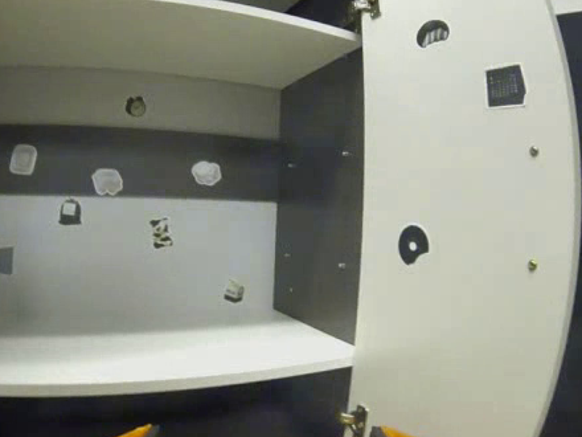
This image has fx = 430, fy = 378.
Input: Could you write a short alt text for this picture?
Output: An open white and dark grey cabinet with small cut-out stickers scattered over its back panel and door.
Input: Where along the depth axis is the surface at column 482, row 190, counting from the camera? Answer in centimetres. Round it. Digits only.
Output: 33
Input: Is distance camera to the surface at column 156, row 65 smaller than 39 centimeters? True or false?
Output: false
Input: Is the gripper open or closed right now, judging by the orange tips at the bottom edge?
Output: Open, with the tips apart
Input: Distance of the matte grey cabinet at column 146, row 201 from the lens? Answer in centimetres. Round it. Digits only.
Output: 61
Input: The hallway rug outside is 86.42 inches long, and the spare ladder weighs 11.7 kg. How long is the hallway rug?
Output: 86.42 inches
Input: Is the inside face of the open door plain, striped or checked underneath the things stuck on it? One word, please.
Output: Plain
Input: Depth to the surface at column 535, row 371, please. Answer in centimetres. Round it. Digits only.
Output: 26
